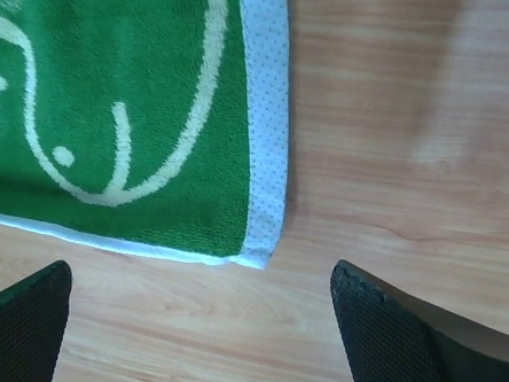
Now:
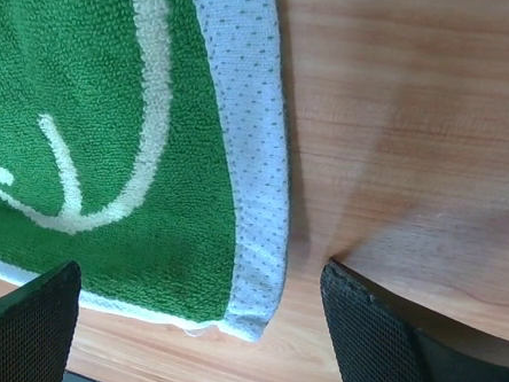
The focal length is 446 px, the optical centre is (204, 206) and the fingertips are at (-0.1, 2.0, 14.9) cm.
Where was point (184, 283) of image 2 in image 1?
[212, 227]
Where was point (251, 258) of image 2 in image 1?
[260, 204]
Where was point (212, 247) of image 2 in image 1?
[231, 200]
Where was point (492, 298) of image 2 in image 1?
[411, 235]
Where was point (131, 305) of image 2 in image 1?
[170, 249]
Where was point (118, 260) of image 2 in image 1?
[157, 219]
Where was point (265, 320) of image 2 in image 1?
[270, 251]
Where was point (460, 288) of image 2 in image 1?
[391, 229]
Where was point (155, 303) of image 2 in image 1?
[189, 244]
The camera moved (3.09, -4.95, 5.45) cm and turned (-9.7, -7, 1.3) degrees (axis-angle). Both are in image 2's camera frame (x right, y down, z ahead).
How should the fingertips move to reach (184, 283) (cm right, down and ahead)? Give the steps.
Match in image 1: (212, 227)
Lens distortion: small
With the camera's turn undone = (212, 227) rotated by (9.7, 7, -1.3) degrees = (267, 150)
Shift in y = 150 - 283 = -133 px
Pixels from centre = 150 - 206 = -56 px
Depth = (focal length · move down - pixels from centre · move ahead) / shift = (446 · (-4.95) - (-56) · 5.45) / (-133) = (-2207.7 - (-305.2)) / (-133) = -1902.5 / (-133) = 14.3 cm
Right of the camera = (x - centre x) · depth / focal length = (184 - 204) · 14.3 / 446 = -0.6 cm
Down from the camera = (y - centre y) · depth / focal length = (283 - 206) · 14.3 / 446 = 2.5 cm
From the fingertips = (right, down, depth) - fingertips = (-0.6, 2.5, 14.3) - (-0.1, 2.0, 14.9) = (-0.5, 0.5, -0.6) cm
Between the fingers? yes
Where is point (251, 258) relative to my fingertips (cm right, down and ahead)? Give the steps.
Match in image 1: (260, 204)
Lens distortion: small
With the camera's turn undone = (260, 204) rotated by (9.7, 7, -1.3) degrees = (317, 125)
Shift in y = 125 - 258 = -133 px
Pixels from centre = 125 - 206 = -81 px
Depth = (focal length · move down - pixels from centre · move ahead) / shift = (446 · (-4.95) - (-81) · 5.45) / (-133) = (-2207.7 - (-441.45)) / (-133) = -1766.25 / (-133) = 13.3 cm
Right of the camera = (x - centre x) · depth / focal length = (251 - 204) · 13.3 / 446 = 1.4 cm
Down from the camera = (y - centre y) · depth / focal length = (258 - 206) · 13.3 / 446 = 1.6 cm
From the fingertips = (right, down, depth) - fingertips = (1.4, 1.6, 13.3) - (-0.1, 2.0, 14.9) = (1.5, -0.4, -1.6) cm
Between the fingers? maybe
